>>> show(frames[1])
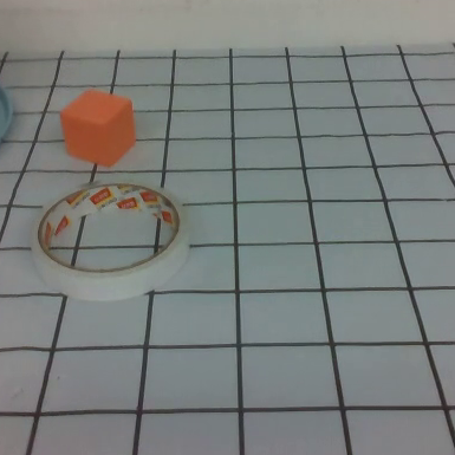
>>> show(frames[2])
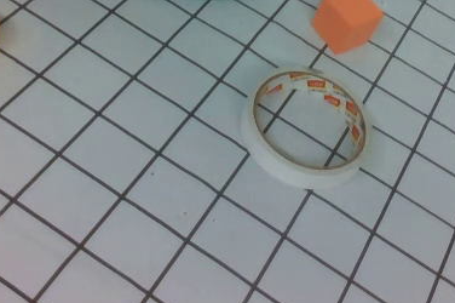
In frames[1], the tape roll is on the left.
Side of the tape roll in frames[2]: right.
